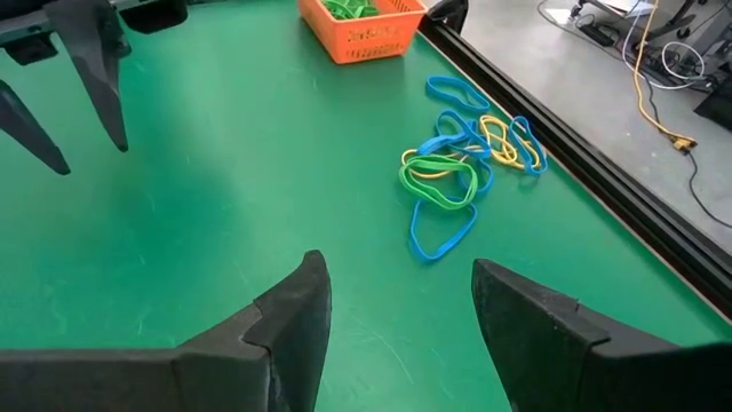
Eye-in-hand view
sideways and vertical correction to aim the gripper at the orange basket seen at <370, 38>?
13 mm left / 85 mm up
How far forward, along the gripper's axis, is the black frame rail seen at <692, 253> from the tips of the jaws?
165 mm
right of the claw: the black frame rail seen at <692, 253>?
yes
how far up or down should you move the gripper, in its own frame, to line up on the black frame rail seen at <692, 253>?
81 mm down
